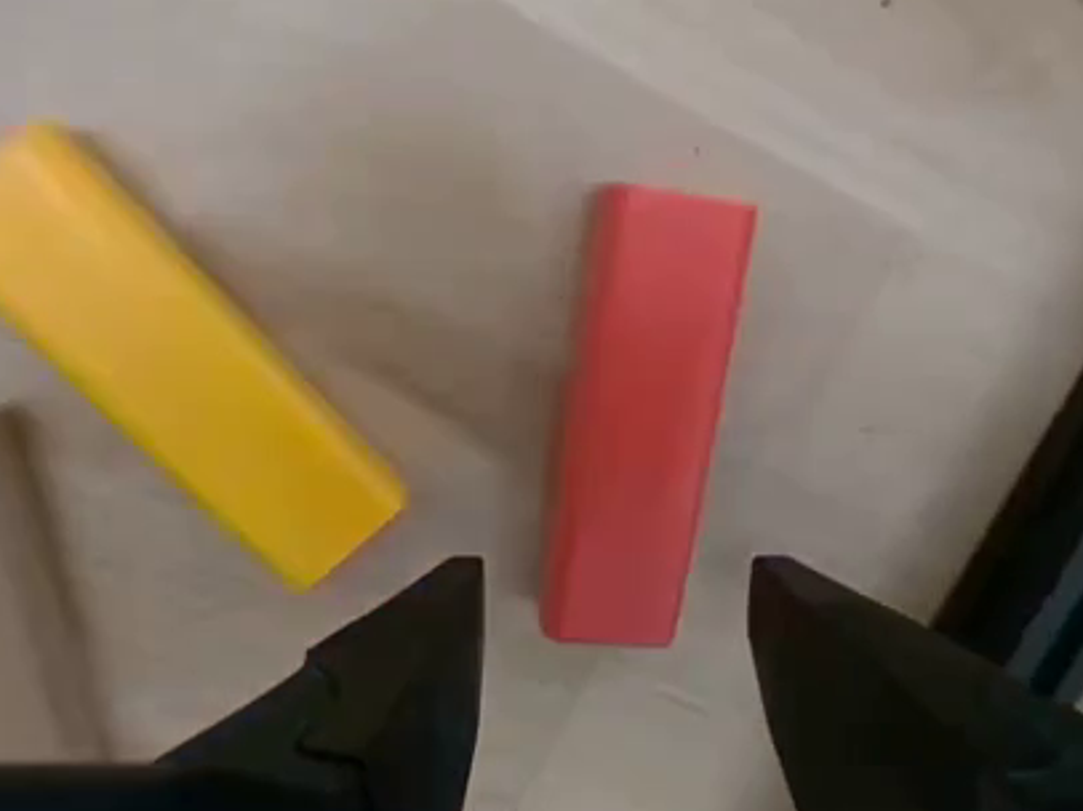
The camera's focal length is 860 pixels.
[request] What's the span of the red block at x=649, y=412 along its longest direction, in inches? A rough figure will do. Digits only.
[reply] 3
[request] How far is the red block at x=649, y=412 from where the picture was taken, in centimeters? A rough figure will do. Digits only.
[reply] 14
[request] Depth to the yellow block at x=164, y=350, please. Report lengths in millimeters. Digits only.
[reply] 126
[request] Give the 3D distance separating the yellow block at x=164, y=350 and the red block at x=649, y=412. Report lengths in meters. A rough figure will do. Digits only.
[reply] 0.07
